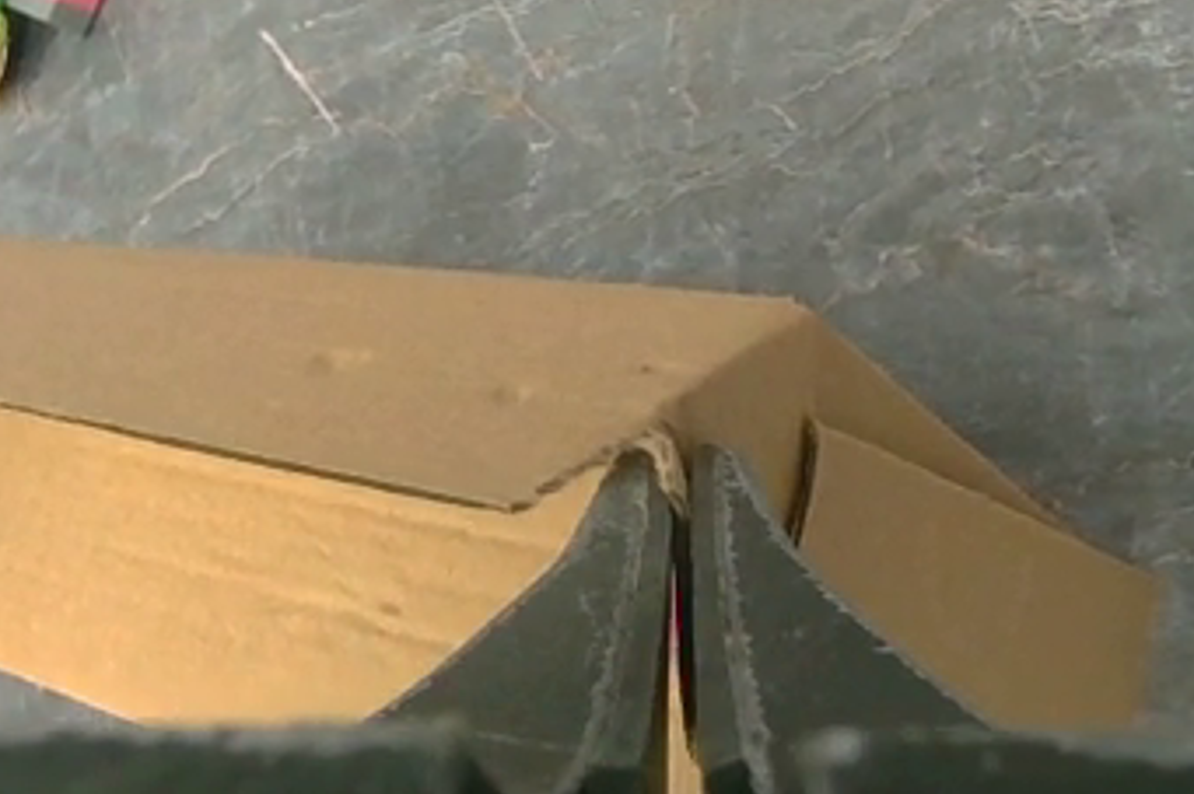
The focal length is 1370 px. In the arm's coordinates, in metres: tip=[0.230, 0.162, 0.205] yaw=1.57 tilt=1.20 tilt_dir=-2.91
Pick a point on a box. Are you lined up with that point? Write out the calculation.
Box: pixel (176, 491)
Going straight down, the gripper lands at: (821, 506)
Offset right in the image ≈ -0.111 m
Offset up in the image ≈ 0.009 m
Image right, in the arm's axes = (cos(yaw), sin(yaw)) = (cos(1.57), sin(1.57)) = (0.001, 1.000)
Image up, in the arm's axes = (-sin(yaw), cos(yaw)) = (-1.000, 0.001)
Move = offset right × image right + offset up × image up = -0.111 × (0.001, 1.000) + 0.009 × (-1.000, 0.001) = (-0.009, -0.111) m
Target = tip + move = (0.230, 0.162) + (-0.009, -0.111) = (0.221, 0.051) m
Distance to move = √((-0.009)² + (-0.111)²) = 0.111 m
Lined up (within 0.02 m)? 0.111 ≥ 0.02, so no
